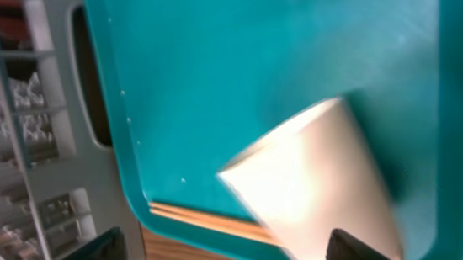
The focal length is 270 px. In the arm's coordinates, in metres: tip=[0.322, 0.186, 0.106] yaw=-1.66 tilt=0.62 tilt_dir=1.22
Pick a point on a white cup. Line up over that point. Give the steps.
White cup: at (304, 178)
Spot straight below the gripper: (281, 193)
Gap right in the image ≈ 0.009 m
Gap up in the image ≈ 0.008 m
Image right, in the arm's axes = (cos(yaw), sin(yaw)) = (cos(-1.66), sin(-1.66)) = (-0.089, -0.996)
Image up, in the arm's axes = (-sin(yaw), cos(yaw)) = (0.996, -0.089)
Move = gap right * image right + gap up * image up = 0.009 * (-0.089, -0.996) + 0.008 * (0.996, -0.089) = (0.007, -0.010) m
Target = tip + move = (0.322, 0.186) + (0.007, -0.010) = (0.329, 0.176) m
Length of the move = sqrt(0.007^2 + (-0.010)^2) = 0.012 m
Lined up before moving (within 0.02 m)? 0.012 < 0.02, so yes
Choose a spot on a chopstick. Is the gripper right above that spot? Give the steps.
Chopstick: at (240, 228)
Spot straight below the gripper: (281, 193)
Gap right in the image ≈ -0.062 m
Gap up in the image ≈ -0.079 m
Image right, in the arm's axes = (cos(yaw), sin(yaw)) = (cos(-1.66), sin(-1.66)) = (-0.089, -0.996)
Image up, in the arm's axes = (-sin(yaw), cos(yaw)) = (0.996, -0.089)
Move = gap right * image right + gap up * image up = -0.062 * (-0.089, -0.996) + (-0.079) * (0.996, -0.089) = (-0.073, 0.069) m
Target = tip + move = (0.322, 0.186) + (-0.073, 0.069) = (0.249, 0.255) m
Length of the move = sqrt((-0.073)^2 + 0.069^2) = 0.100 m
Lined up (within 0.02 m)? 0.100 >= 0.02, so no
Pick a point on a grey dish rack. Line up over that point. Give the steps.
Grey dish rack: at (41, 198)
Spot straight below the gripper: (281, 193)
Gap right in the image ≈ -0.232 m
Gap up in the image ≈ -0.064 m
Image right, in the arm's axes = (cos(yaw), sin(yaw)) = (cos(-1.66), sin(-1.66)) = (-0.089, -0.996)
Image up, in the arm's axes = (-sin(yaw), cos(yaw)) = (0.996, -0.089)
Move = gap right * image right + gap up * image up = -0.232 * (-0.089, -0.996) + (-0.064) * (0.996, -0.089) = (-0.043, 0.237) m
Target = tip + move = (0.322, 0.186) + (-0.043, 0.237) = (0.279, 0.423) m
Length of the move = sqrt((-0.043)^2 + 0.237^2) = 0.241 m
Lined up before moving (within 0.02 m)? 0.241 >= 0.02, so no
